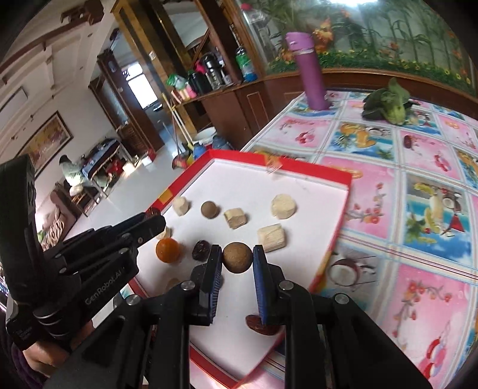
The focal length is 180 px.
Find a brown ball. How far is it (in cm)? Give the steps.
Location: (209, 209)
Edge pixels: (202, 204), (217, 215)
Apparent size = √((217 - 202)² + (215 - 204)²) = 19 px
Actual size ≈ 2.6 cm
Distance = focal length · actual size / apparent size = 180 · 2.6 / 19 = 24.6 cm
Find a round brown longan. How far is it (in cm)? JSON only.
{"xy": [237, 257], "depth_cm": 11.3}
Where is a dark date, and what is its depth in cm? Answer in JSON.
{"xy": [201, 249], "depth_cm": 20.3}
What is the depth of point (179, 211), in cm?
27.3
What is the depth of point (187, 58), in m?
1.58
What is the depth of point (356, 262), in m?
0.15
